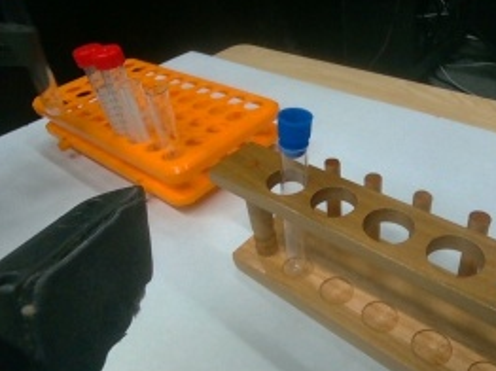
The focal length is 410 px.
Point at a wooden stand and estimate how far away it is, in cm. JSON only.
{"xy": [392, 292], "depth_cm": 23.7}
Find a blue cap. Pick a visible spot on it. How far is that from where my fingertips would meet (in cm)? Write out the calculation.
Where the fingertips would meet: at (340, 203), depth ≈ 11.2 cm
Blue cap: at (296, 118), depth ≈ 19.0 cm
Forward = object depth − fingertip depth = 19.0 − 11.2 = 7.8 cm
Right of the fingertips ≈ -1.4 cm
Down from the fingertips ≈ -3.5 cm
Distance = √(forward² + right² + down²) = √(7.8² + (-1.4)² + (-3.5)²) = 8.7 cm
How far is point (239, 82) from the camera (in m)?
0.520
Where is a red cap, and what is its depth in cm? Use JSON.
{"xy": [108, 57], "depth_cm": 28.7}
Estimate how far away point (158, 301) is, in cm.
26.5
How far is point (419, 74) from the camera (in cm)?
173.7
